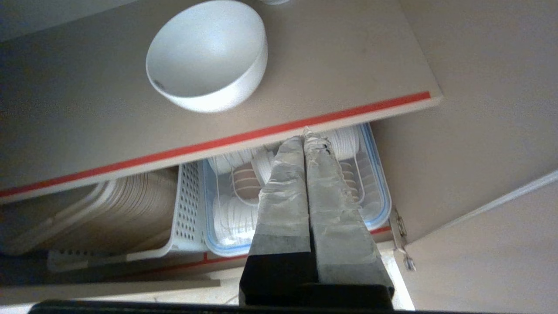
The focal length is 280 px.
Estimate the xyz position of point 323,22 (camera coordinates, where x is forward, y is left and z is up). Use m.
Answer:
(0.336, -0.051, 0.164)

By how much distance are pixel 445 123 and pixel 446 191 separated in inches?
2.97

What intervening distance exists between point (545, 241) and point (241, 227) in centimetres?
38.2

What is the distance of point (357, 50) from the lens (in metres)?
0.309

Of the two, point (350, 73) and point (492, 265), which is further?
point (350, 73)

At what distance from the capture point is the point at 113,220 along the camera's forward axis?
1.478 ft

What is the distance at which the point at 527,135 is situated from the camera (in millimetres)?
154

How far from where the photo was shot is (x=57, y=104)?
36.7 centimetres

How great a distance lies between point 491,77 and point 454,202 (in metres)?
0.136

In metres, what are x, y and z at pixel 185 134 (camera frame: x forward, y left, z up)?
(0.315, 0.108, 0.026)

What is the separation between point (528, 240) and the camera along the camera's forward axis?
0.167 meters

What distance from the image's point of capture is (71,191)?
16.15 inches

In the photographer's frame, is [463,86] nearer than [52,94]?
Yes

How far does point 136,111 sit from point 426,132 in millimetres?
334

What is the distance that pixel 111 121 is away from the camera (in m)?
0.342

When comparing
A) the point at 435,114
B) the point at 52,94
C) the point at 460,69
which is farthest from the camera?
the point at 52,94

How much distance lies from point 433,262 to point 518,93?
0.282 m

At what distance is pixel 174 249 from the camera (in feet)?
1.665

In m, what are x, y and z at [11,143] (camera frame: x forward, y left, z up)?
(0.353, 0.344, 0.018)

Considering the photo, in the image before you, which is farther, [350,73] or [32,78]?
[32,78]

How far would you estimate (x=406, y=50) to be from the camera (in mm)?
293

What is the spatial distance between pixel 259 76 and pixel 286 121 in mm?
53

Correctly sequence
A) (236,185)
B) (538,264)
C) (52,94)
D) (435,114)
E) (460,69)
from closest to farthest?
(538,264) < (460,69) < (435,114) < (52,94) < (236,185)
